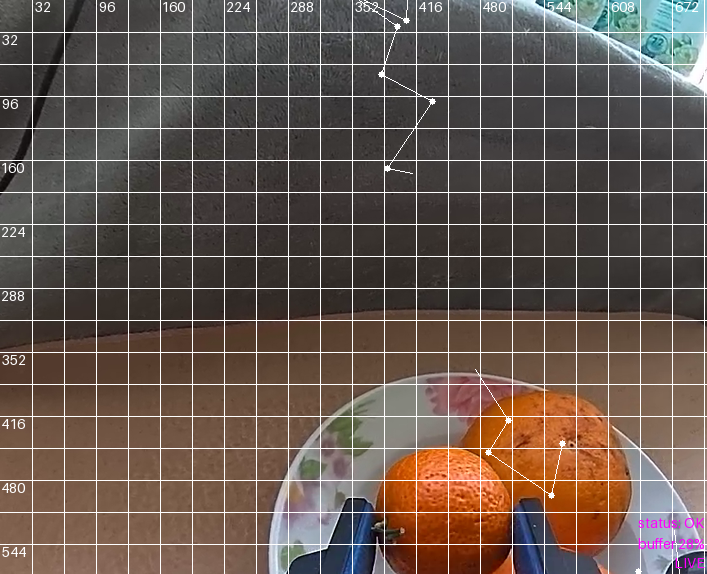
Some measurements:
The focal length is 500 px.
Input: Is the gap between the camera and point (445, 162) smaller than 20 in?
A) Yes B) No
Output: A
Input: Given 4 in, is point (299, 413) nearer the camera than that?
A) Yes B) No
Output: B
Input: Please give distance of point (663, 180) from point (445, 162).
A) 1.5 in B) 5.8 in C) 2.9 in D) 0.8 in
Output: B
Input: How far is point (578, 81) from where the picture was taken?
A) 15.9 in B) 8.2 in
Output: B
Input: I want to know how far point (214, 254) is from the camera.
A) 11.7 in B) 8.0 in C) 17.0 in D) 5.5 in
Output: B
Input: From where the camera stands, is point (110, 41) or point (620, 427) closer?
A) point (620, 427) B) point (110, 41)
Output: B
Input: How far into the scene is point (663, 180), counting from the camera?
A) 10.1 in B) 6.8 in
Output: A
